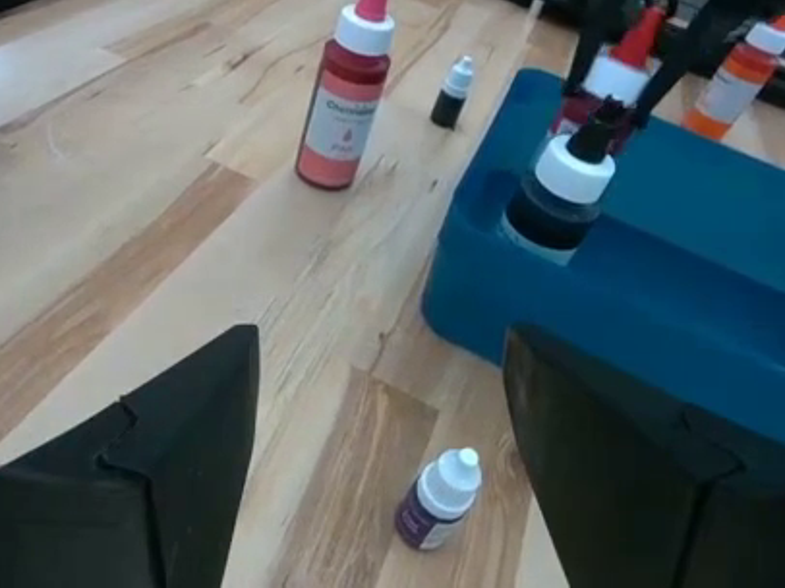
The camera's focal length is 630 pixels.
The real-world distance between the small bottle at (437,501) and the white cap at (366,37) is approximately two hundred seven millimetres.
Seen from the camera, the small bottle at (437,501) lies at a depth of one hundred ninety-seven millimetres.
In reality, the small bottle at (437,501) is eighteen millimetres wide.
The depth of the white cap at (366,37) is two hundred ninety-eight millimetres.
